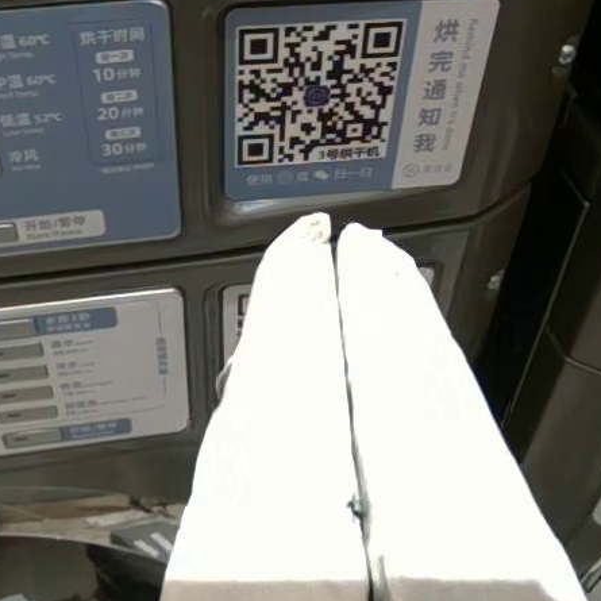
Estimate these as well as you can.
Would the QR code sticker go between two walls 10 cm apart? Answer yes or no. yes
